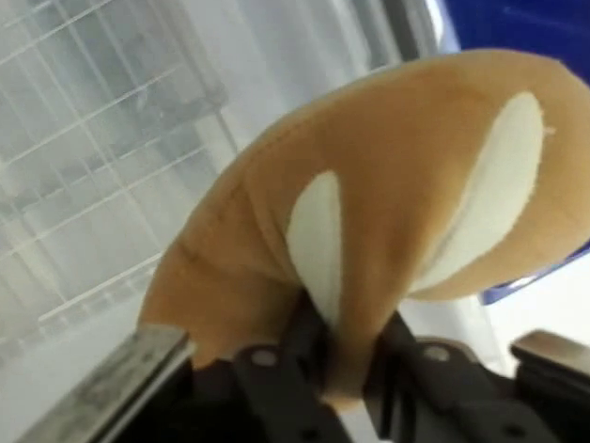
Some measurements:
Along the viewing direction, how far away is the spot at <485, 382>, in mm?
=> 124 millimeters.
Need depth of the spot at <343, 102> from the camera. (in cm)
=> I'd say 15.2 centimeters.
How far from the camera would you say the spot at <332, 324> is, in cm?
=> 14.7 centimeters or so.
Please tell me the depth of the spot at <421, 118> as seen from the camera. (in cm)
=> It's 14.4 centimeters away.
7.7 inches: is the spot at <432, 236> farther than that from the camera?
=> no
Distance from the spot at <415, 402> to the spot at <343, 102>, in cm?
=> They're about 6.6 centimeters apart.
